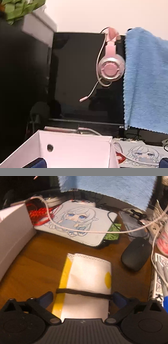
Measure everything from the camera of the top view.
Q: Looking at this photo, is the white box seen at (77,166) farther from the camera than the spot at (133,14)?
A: no
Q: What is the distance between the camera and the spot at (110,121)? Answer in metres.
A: approx. 0.650 metres
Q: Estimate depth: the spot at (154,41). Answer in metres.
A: approx. 0.614 metres
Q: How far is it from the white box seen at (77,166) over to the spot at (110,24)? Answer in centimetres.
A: approx. 63.6 centimetres
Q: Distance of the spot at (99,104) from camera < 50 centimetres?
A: no
